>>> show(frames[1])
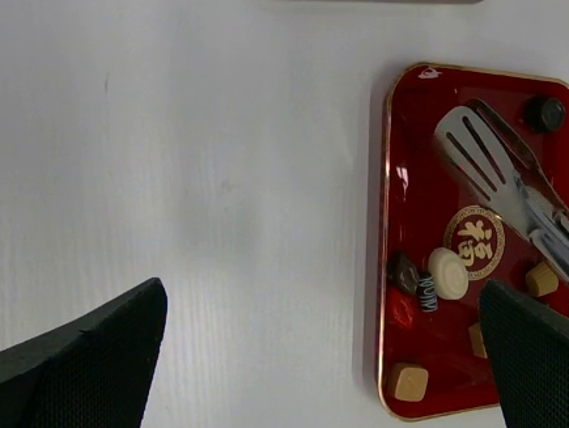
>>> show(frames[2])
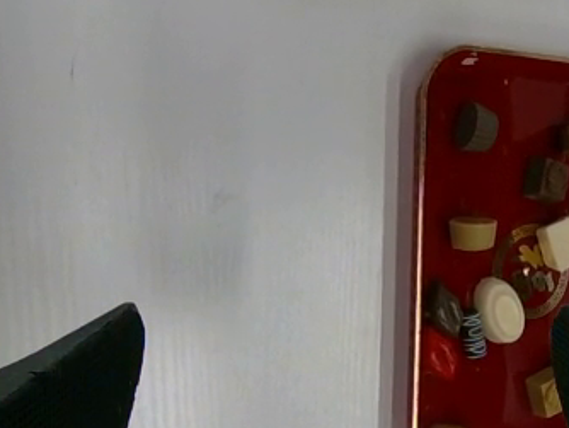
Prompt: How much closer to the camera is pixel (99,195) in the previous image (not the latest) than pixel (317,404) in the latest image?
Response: 4.6 centimeters

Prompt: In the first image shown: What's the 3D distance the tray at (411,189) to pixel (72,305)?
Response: 22.0 centimeters

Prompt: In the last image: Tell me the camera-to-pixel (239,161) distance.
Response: 32.3 centimeters

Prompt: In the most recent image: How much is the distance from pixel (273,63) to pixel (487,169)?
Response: 13.1 centimeters

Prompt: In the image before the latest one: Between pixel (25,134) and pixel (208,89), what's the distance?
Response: 9.8 centimeters

